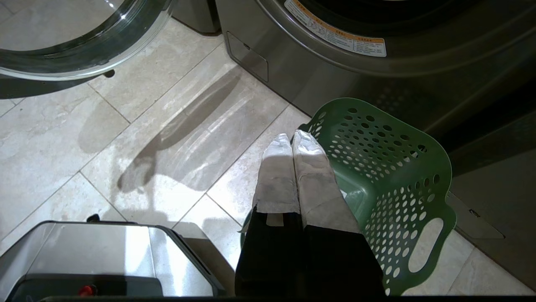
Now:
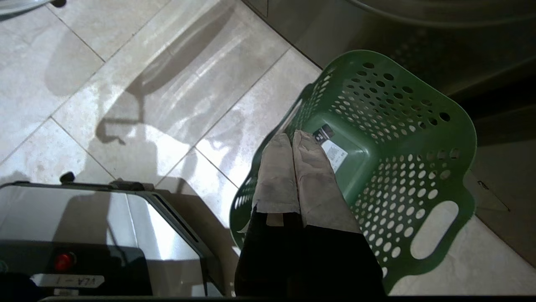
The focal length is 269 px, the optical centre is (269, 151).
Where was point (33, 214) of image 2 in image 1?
[64, 249]
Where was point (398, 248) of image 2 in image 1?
[397, 268]
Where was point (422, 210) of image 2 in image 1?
[415, 231]
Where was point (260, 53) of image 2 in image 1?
[263, 111]
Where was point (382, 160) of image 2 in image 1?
[379, 197]
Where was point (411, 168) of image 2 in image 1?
[403, 199]
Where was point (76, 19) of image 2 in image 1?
[110, 91]
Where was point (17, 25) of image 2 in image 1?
[62, 98]
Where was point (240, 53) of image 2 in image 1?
[246, 112]
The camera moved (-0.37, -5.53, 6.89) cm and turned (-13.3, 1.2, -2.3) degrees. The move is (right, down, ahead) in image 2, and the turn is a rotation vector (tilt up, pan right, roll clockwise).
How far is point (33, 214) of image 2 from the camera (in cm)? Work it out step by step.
In image 1: (64, 249)
Lens distortion: small
Without the rotation = (64, 249) rotated by (13.3, -1.2, 2.3) degrees = (63, 176)
Shift in y = 176 - 214 = -38 px
Pixels from centre = 176 - 151 = 25 px
Depth = (focal length * move down - pixels from centre * move ahead) / shift = (269 * (-5.53) - 25 * 6.89) / (-38) = (-1487.57 - 172.25) / (-38) = -1659.82 / (-38) = 43.7 cm
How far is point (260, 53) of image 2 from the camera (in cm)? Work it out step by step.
In image 1: (263, 111)
Lens distortion: small
Without the rotation = (263, 111) rotated by (13.3, -1.2, 2.3) degrees = (260, 43)
Shift in y = 43 - 53 = -10 px
Pixels from centre = 43 - 151 = -108 px
Depth = (focal length * move down - pixels from centre * move ahead) / shift = (269 * (-5.53) - (-108) * 6.89) / (-10) = (-1487.57 - (-744.12)) / (-10) = -743.45 / (-10) = 74.3 cm
